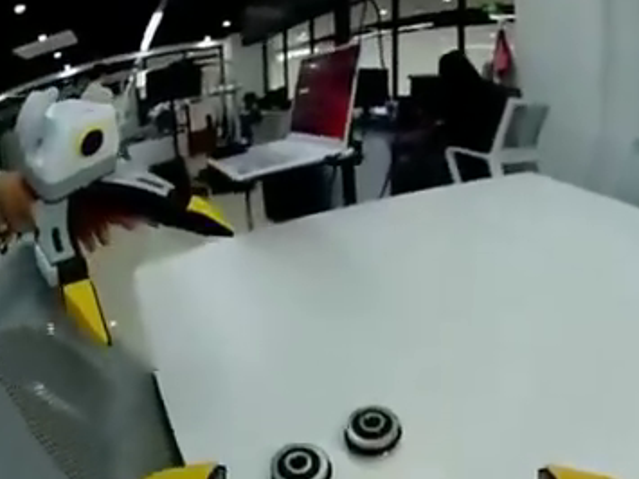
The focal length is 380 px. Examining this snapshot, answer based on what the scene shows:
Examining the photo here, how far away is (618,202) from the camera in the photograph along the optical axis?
866 millimetres

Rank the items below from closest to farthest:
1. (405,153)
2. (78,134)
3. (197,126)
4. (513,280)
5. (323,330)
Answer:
(78,134)
(323,330)
(513,280)
(405,153)
(197,126)

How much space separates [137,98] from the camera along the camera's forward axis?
4.322 metres

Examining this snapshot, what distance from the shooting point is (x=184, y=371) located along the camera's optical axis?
36.1 centimetres

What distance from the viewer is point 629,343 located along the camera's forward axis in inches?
12.98

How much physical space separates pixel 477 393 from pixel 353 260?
30.6 centimetres

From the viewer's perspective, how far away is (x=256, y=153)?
903 mm

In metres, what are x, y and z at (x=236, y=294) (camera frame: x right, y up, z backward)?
(-0.112, -0.071, -0.499)

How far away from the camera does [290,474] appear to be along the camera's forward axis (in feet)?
0.747

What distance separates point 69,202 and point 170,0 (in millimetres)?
4496

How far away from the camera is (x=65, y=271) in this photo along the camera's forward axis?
221 mm

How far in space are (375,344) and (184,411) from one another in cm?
20.5

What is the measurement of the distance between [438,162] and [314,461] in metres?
2.070

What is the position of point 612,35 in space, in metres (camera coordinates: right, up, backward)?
(1.556, 1.238, -1.443)

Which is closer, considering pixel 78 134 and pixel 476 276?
pixel 78 134

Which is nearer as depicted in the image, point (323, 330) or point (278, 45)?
point (323, 330)

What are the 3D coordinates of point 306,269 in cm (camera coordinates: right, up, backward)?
(-1.9, -4.3, -55.3)

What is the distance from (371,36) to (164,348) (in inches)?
164.75

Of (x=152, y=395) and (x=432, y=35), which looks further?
(x=432, y=35)

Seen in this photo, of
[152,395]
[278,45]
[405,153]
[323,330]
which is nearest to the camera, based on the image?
[152,395]

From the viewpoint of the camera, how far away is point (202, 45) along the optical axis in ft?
15.125

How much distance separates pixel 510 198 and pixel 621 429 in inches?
28.17

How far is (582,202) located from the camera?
84.3 cm
